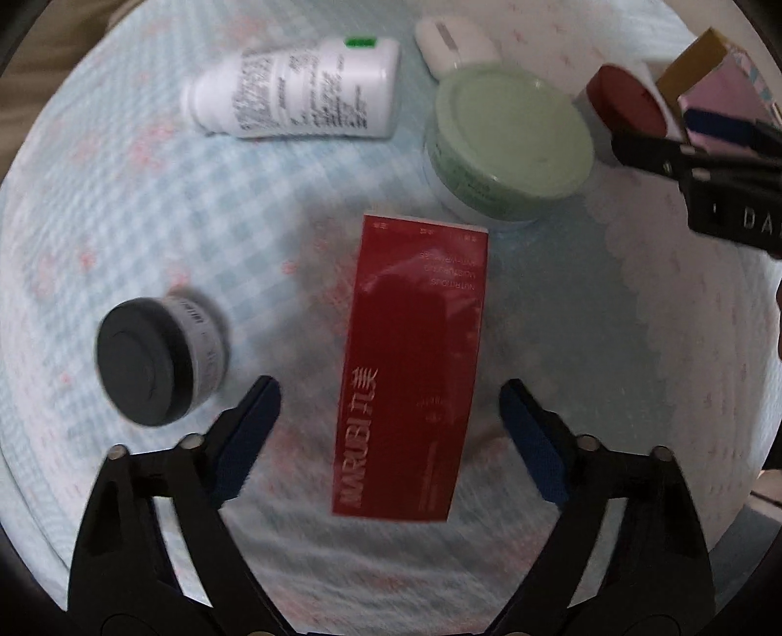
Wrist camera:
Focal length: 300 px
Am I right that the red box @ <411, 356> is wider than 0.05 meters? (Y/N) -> N
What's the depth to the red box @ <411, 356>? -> 8.8 centimeters
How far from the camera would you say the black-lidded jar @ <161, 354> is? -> 8.0 centimeters
